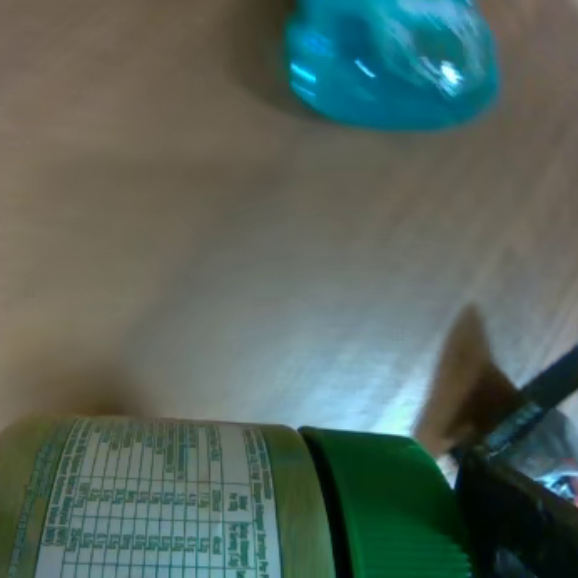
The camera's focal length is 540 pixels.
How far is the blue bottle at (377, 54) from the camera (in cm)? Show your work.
Real size ≈ 8.1 cm
Edges: (283, 54), (496, 54)
Apparent size = 496 - 283 = 213 px
Depth = focal length × real size / apparent size = 540 × 8.1 / 213 = 20.5 cm
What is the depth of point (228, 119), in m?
0.198
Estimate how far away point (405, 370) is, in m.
0.215
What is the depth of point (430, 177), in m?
0.231
